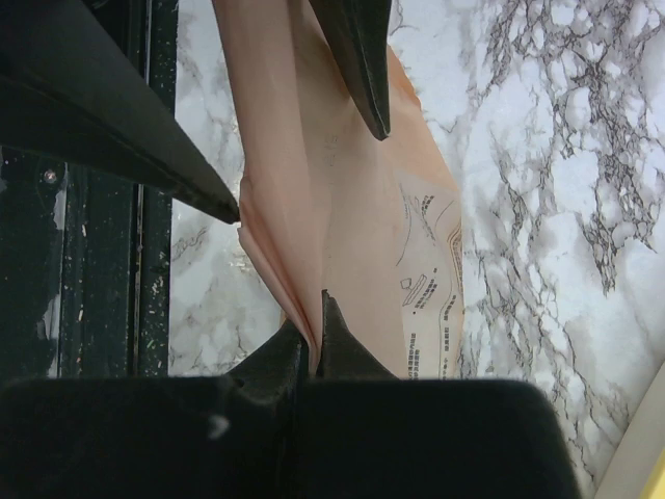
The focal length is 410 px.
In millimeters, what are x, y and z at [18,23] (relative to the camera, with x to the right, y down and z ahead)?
(-56, -40, 71)

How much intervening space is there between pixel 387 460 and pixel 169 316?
0.36 m

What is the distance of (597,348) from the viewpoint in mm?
339

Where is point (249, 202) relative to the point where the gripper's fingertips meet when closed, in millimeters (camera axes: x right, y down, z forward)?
(-14, -32, -51)

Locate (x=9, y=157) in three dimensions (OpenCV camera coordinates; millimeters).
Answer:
(-299, -87, 371)

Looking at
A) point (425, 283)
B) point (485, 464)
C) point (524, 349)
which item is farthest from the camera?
point (524, 349)

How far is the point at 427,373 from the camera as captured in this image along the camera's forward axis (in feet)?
0.75

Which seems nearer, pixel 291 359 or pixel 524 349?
pixel 291 359

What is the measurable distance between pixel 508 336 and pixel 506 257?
6.7 centimetres

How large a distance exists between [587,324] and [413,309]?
0.20 m

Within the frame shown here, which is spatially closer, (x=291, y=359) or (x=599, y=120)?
(x=291, y=359)

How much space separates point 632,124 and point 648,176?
4.9cm

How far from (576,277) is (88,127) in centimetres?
37.0

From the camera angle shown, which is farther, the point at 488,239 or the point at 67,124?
the point at 488,239

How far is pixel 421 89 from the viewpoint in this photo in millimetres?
367

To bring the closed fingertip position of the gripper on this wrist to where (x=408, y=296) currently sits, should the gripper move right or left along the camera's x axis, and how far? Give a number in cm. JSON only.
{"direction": "right", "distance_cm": 4.7}

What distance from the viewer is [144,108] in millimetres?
111

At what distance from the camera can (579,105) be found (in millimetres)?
361

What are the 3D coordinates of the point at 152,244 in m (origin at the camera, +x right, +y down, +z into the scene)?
(-0.164, -0.006, 0.364)

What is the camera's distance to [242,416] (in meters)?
0.04

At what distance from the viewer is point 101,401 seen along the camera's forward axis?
3.3 cm

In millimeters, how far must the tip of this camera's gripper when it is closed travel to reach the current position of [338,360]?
62

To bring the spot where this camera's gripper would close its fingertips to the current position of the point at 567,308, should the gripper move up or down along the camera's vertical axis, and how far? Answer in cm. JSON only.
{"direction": "down", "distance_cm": 2.8}

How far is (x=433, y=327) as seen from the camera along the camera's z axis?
0.786ft

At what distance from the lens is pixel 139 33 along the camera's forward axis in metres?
0.38

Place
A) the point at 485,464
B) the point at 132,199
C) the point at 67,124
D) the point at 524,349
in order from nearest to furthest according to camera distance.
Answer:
the point at 485,464, the point at 67,124, the point at 524,349, the point at 132,199

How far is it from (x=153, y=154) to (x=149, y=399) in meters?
0.08
